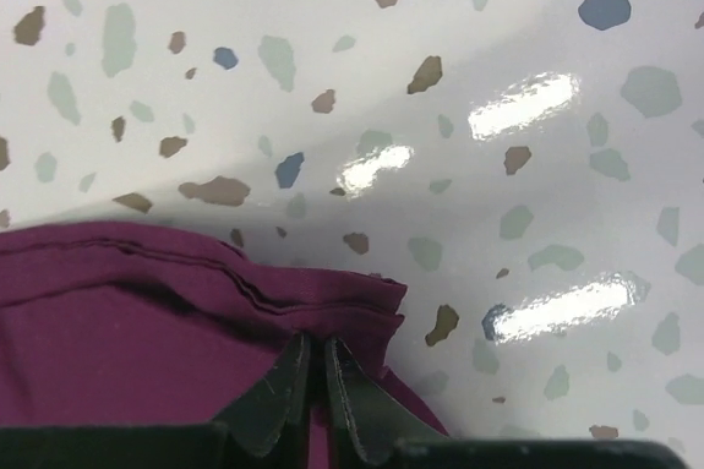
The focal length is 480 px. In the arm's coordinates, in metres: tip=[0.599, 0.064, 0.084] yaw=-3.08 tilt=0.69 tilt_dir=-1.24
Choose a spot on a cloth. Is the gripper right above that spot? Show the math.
Cloth: at (76, 323)
Where the gripper would land: (336, 317)
Gap right in the image ~ -0.126 m
Gap up in the image ~ -0.015 m
Image right, in the arm's axes = (cos(yaw), sin(yaw)) = (cos(-3.08), sin(-3.08)) = (-0.998, -0.062)
Image up, in the arm's axes = (-sin(yaw), cos(yaw)) = (0.062, -0.998)
Move = gap right * image right + gap up * image up = -0.126 * (-0.998, -0.062) + (-0.015) * (0.062, -0.998) = (0.125, 0.023) m
New position = tip + move = (0.599, 0.064) + (0.125, 0.023) = (0.724, 0.087) m
Distance to move = sqrt(0.125**2 + 0.023**2) = 0.127 m
Lined up (within 0.02 m)? 0.127 >= 0.02, so no
